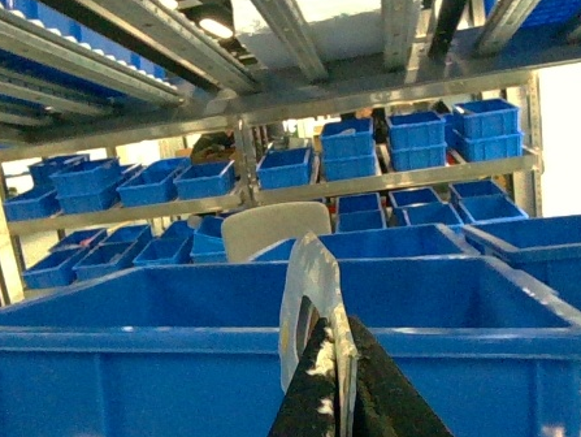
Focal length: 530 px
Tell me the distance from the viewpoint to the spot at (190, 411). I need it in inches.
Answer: 14.8 inches
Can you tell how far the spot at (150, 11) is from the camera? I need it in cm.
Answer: 59.1 centimetres
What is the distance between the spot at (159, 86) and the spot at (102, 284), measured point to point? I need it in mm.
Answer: 496 millimetres
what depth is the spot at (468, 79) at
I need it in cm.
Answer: 96.5 centimetres
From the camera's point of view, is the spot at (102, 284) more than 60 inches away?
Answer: Nope
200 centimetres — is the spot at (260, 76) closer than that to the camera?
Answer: Yep
